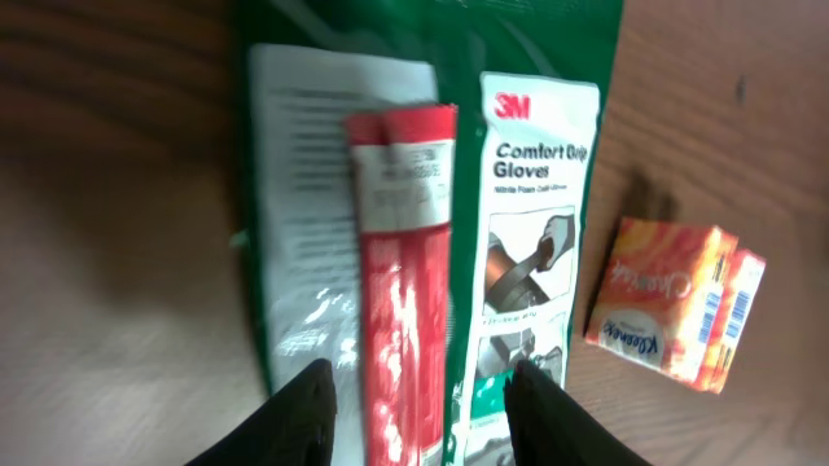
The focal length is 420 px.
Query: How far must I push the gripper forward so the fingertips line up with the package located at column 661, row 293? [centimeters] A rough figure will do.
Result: 10 cm
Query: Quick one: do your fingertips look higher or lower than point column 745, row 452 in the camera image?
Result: Higher
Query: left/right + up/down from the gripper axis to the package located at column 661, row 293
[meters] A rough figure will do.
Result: Right by 0.12 m; down by 0.04 m
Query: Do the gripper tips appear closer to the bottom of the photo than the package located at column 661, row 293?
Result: Yes
